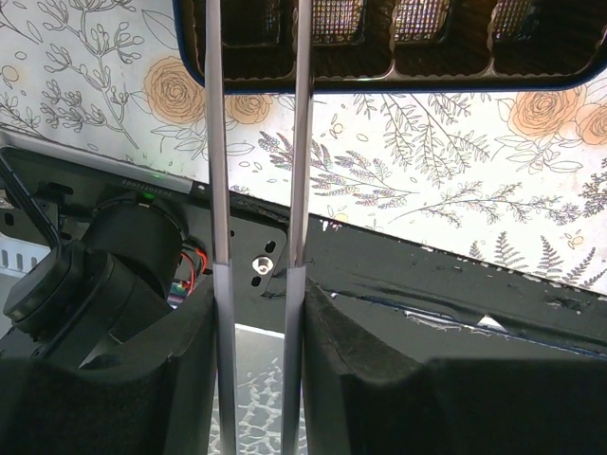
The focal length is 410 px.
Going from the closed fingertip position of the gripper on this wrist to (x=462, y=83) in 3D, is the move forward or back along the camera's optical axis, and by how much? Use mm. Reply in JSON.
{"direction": "forward", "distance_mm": 37}

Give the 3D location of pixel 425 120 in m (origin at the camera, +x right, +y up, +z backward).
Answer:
(0.072, 0.064, -0.251)

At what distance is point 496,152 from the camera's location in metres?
0.27

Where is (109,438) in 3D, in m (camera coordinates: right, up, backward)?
(-0.018, -0.020, -0.037)

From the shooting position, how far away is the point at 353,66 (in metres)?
0.19

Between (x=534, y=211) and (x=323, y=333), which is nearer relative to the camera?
(x=323, y=333)

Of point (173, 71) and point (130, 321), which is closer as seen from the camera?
point (130, 321)

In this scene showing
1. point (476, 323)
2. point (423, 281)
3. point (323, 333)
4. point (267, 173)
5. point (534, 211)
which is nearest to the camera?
point (323, 333)

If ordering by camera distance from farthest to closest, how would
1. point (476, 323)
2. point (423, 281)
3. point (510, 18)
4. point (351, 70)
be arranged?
point (476, 323) → point (423, 281) → point (510, 18) → point (351, 70)

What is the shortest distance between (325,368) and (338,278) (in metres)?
0.25

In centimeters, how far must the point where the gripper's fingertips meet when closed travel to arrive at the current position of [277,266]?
15.8

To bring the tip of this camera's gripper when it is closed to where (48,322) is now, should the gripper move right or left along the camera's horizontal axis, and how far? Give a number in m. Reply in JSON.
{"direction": "left", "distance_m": 0.089}

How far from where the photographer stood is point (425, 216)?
0.960 ft

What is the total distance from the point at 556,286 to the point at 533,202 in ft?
0.30

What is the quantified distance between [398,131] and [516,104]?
6.8cm

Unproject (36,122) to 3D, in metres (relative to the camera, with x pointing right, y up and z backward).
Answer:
(-0.165, 0.065, -0.237)

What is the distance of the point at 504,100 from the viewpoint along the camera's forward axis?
247mm

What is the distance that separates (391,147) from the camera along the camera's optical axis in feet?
0.85

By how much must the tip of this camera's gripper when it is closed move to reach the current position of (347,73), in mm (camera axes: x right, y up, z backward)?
(35, 90, -38)

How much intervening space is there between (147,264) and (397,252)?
179 millimetres

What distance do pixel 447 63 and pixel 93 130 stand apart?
0.666ft

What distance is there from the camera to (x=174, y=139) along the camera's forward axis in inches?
9.82

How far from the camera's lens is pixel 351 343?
8.6 centimetres

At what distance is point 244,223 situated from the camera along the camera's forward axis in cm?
28.0

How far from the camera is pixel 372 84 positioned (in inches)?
7.15

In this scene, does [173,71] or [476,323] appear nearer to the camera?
[173,71]

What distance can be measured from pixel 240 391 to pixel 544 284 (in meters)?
0.29
